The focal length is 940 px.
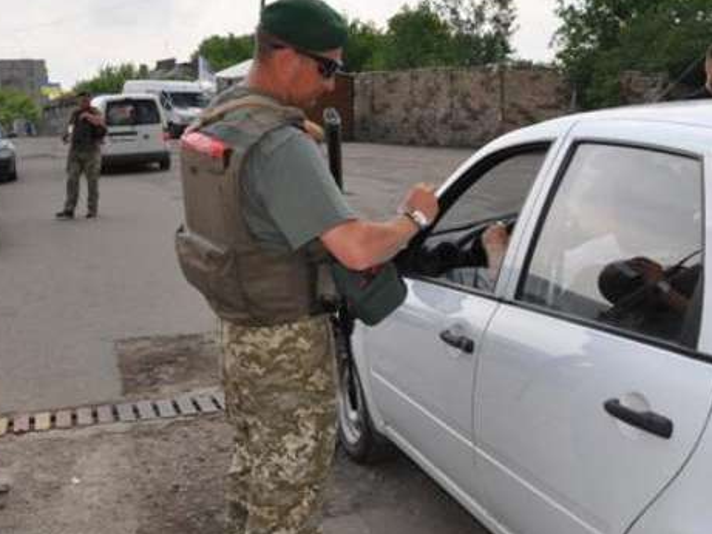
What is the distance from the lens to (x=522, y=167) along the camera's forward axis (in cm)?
324

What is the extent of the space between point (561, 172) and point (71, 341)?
5.14 metres

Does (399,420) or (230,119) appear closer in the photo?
(230,119)

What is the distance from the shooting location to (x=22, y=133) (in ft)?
241

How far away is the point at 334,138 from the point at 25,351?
15.2 ft

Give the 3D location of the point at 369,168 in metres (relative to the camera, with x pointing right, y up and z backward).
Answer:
(0.32, 2.22, -21.14)

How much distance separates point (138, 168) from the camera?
2333 centimetres

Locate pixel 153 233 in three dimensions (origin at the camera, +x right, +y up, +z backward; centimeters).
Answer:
(-262, 43, -1230)

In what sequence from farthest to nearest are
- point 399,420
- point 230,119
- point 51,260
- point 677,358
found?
point 51,260 → point 399,420 → point 230,119 → point 677,358

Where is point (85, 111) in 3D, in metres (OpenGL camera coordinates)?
(-3.97, 2.29, -13.95)

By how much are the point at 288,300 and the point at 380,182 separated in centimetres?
1543

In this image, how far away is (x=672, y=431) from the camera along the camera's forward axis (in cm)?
199

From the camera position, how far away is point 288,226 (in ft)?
7.85

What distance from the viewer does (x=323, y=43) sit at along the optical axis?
8.31ft

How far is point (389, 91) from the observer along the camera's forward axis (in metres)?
31.6

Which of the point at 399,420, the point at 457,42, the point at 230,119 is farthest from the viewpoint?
the point at 457,42

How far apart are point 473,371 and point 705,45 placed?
23.1 metres

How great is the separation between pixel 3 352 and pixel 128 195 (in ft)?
35.5

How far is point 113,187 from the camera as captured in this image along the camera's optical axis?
18971 mm

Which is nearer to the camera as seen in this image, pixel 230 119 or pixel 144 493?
pixel 230 119

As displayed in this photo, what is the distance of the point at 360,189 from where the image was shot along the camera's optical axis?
16.8 metres

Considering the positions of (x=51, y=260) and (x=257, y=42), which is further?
(x=51, y=260)

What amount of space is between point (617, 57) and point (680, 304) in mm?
24873
